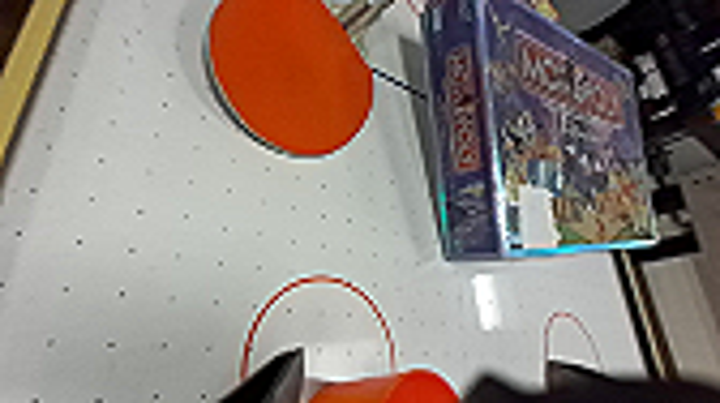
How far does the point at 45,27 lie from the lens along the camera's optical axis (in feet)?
0.69

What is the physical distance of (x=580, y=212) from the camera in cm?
40.6

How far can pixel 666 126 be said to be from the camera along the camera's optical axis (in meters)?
1.42

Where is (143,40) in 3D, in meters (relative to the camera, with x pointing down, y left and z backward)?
(-0.107, 0.143, -0.257)

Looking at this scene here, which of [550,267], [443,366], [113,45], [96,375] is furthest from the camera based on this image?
[550,267]

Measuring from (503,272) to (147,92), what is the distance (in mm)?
357

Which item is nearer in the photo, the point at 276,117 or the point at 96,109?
the point at 96,109

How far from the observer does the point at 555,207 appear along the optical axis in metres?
0.37

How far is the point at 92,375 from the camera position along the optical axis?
18.6 cm

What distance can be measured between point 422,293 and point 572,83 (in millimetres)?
302

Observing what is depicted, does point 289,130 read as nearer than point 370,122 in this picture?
Yes

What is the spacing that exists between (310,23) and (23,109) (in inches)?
8.52

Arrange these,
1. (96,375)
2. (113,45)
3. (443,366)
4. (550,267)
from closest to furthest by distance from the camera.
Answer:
(96,375) → (113,45) → (443,366) → (550,267)

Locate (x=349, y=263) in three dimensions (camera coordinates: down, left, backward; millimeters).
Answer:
(47, 8, -295)

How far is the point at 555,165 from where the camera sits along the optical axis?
387mm

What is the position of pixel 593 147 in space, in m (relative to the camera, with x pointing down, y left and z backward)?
(-0.062, -0.272, -0.451)

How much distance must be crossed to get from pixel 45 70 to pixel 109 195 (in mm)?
79

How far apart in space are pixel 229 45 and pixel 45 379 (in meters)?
0.22

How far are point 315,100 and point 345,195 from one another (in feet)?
0.27

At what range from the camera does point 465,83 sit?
0.34 meters

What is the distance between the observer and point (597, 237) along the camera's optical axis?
16.61 inches

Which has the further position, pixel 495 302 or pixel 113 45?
pixel 495 302

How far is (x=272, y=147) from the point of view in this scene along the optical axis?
28.9cm
